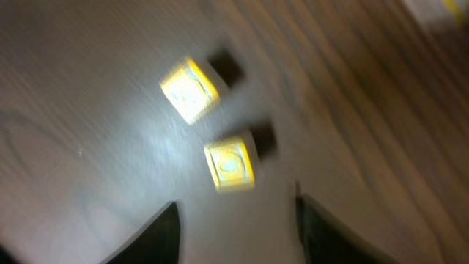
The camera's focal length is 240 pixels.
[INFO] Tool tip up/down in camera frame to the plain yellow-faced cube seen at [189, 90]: Up.
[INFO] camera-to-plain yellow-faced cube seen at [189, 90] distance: 0.153 meters.
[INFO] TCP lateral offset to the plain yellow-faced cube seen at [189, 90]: Left: 0.028 meters.
